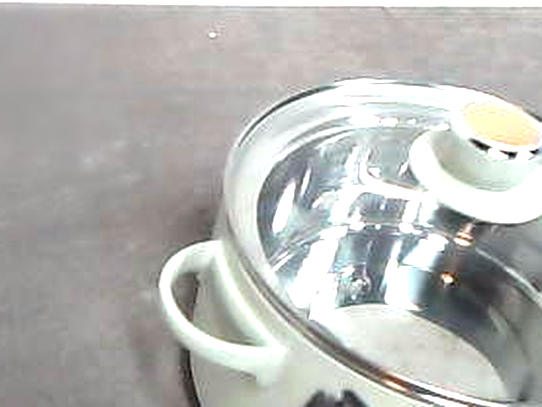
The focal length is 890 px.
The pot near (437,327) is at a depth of 0.524 metres.
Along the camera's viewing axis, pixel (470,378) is 0.489 metres out.
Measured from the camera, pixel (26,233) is 0.572 metres away.
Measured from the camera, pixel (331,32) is 0.849 metres away.
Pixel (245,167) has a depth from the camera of 0.435 metres.
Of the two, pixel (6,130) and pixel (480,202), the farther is pixel (6,130).
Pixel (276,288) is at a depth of 0.370 metres.
